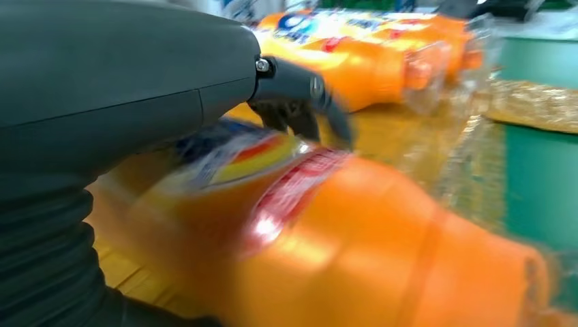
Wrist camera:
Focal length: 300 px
* **distance camera to point (496, 117):** 29.4 cm
